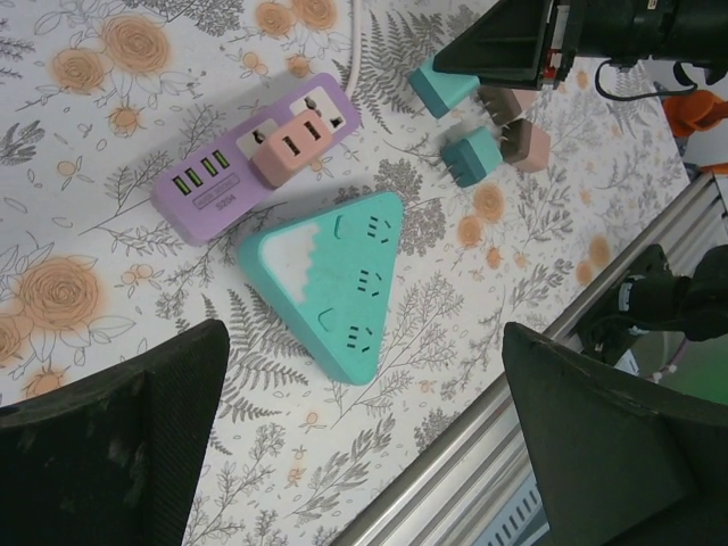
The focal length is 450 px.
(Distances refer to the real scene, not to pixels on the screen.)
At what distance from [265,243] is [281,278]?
2.4 centimetres

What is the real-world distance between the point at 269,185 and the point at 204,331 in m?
0.190

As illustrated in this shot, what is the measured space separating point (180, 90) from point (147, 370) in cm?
27.1

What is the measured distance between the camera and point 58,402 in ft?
0.262

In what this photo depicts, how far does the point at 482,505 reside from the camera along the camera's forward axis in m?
0.412

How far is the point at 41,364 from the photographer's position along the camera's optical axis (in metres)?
0.261

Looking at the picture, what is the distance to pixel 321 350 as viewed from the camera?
31.4cm

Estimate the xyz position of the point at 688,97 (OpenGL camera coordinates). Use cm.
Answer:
(48.5, 26.1, -65.0)

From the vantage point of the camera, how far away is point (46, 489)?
6.7cm

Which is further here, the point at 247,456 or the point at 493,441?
the point at 493,441

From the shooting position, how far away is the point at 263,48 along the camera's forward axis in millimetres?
342

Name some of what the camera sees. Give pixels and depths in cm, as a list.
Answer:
- pink plug [298, 148]: 26.7 cm

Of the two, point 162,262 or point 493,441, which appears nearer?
point 162,262

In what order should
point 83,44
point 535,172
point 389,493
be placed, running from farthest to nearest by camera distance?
point 535,172 → point 389,493 → point 83,44

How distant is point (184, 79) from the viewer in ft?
1.025

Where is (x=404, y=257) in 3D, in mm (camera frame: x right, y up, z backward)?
(39, 14, -390)

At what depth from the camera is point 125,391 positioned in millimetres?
88

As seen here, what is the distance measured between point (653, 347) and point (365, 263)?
45.1cm
